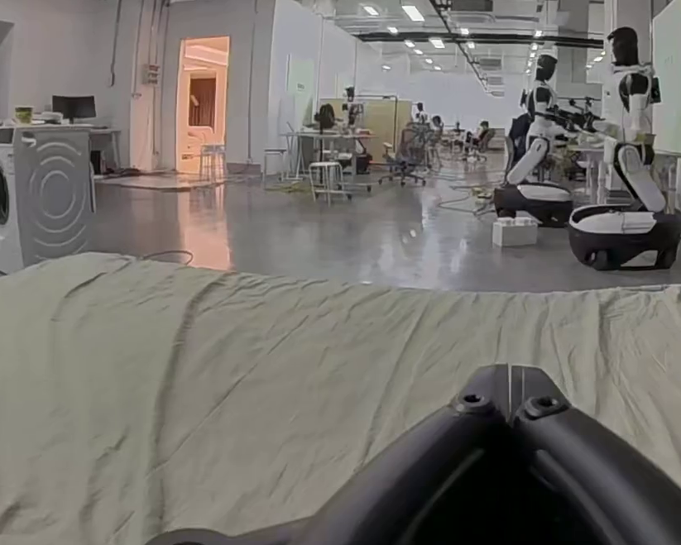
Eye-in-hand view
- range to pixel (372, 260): 3.28 m
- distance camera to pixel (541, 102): 3.43 m
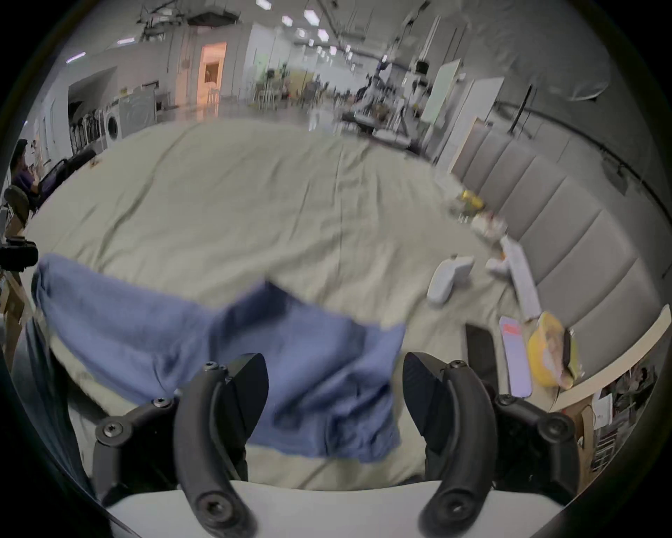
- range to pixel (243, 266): 0.24 m
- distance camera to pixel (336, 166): 0.51 m
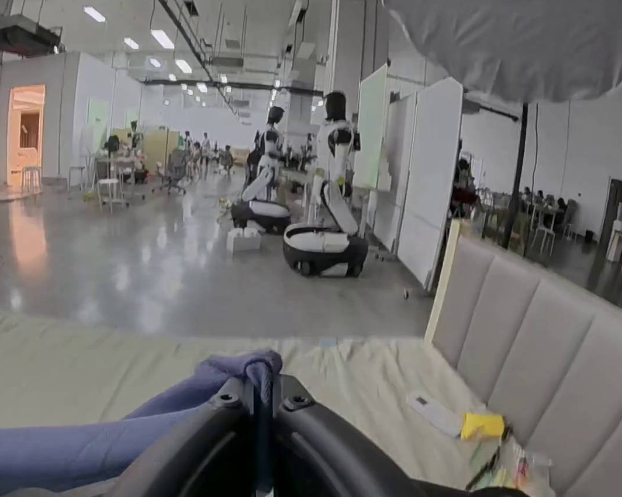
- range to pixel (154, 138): 5.86 m
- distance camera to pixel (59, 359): 0.62 m
